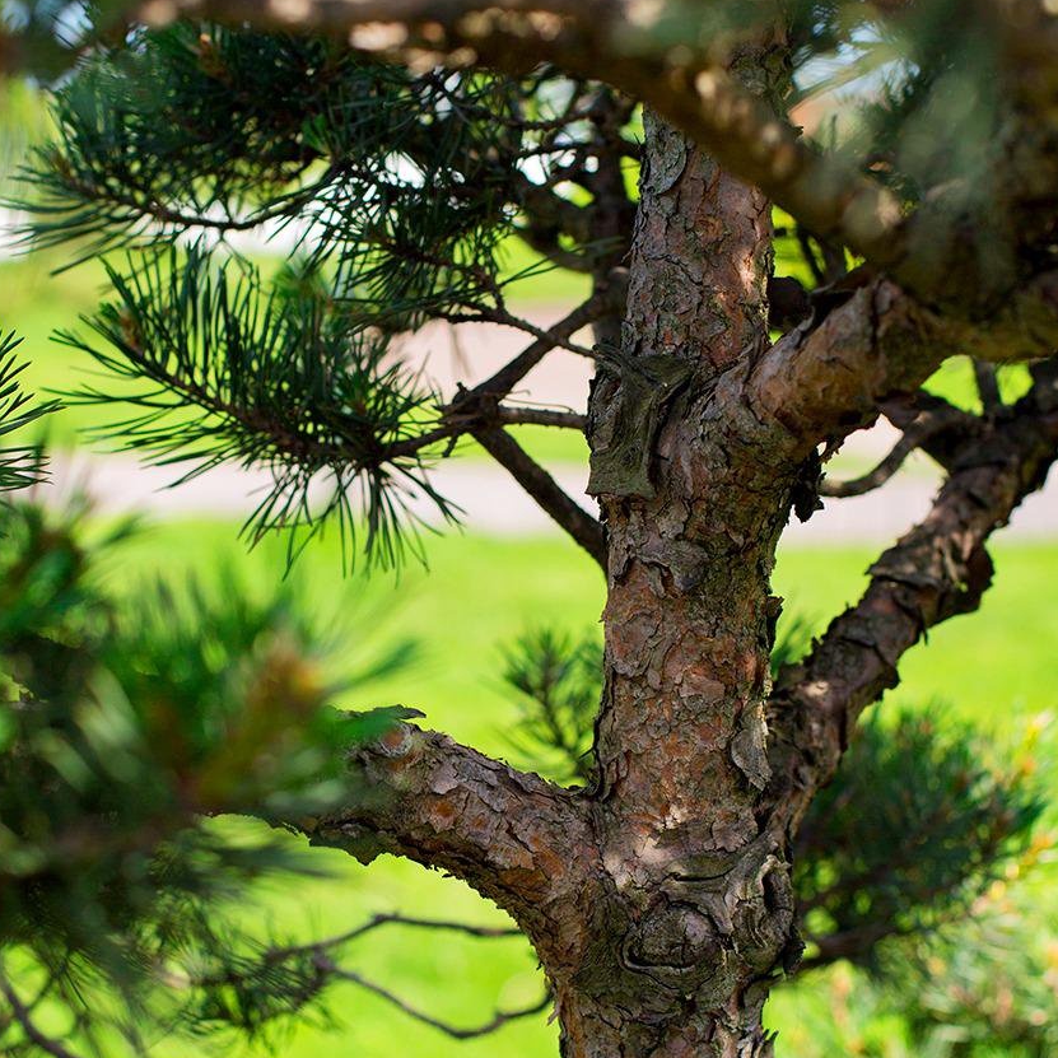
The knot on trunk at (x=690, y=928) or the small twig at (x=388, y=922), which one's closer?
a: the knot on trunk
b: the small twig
a
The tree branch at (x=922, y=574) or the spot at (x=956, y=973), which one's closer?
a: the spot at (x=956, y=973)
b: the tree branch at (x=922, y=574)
b
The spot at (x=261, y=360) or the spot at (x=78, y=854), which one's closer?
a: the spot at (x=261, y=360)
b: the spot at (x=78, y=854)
b
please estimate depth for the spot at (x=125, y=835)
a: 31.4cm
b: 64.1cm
b
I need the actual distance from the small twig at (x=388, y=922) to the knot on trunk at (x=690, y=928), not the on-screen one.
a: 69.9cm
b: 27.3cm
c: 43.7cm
b
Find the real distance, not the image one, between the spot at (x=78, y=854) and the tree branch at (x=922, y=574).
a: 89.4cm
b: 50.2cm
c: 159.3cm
b
